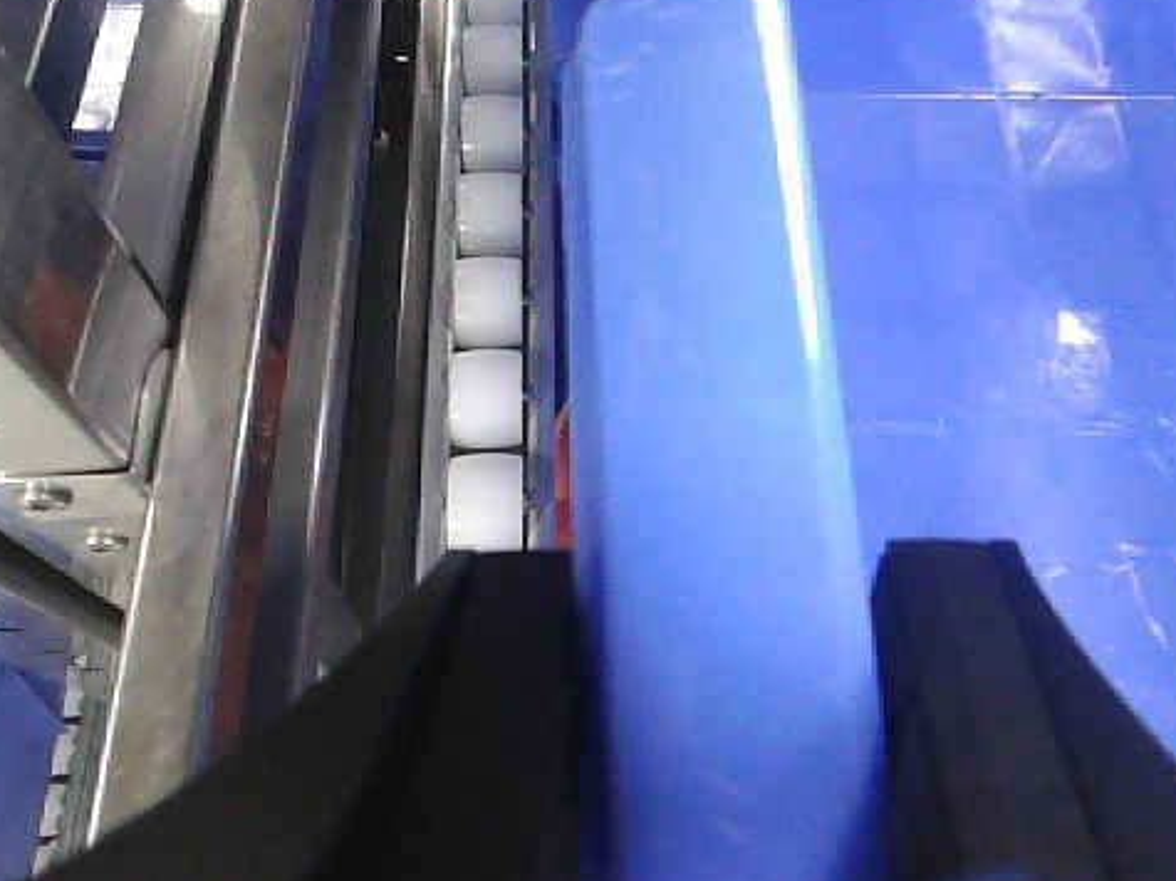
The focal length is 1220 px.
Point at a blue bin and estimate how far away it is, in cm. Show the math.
Location: (689, 219)
Edge pixels: (570, 335), (826, 305)
Size in the image = √((826 − 570)² + (335 − 305)²) = 258 px
Real size ≈ 2.1 cm
Depth = focal length × real size ÷ size in the image = 1220 × 2.1 ÷ 258 = 9.9 cm
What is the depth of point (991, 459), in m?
0.288
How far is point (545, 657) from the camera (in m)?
0.089
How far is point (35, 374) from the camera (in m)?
0.280
